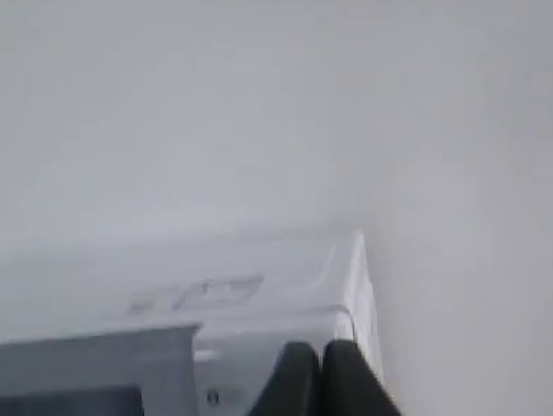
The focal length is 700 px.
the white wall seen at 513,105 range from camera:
0.606 m
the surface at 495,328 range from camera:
0.654 m
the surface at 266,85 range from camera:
0.632 m
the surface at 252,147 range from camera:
0.645 m
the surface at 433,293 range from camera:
0.654 m
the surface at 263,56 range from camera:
0.627 m
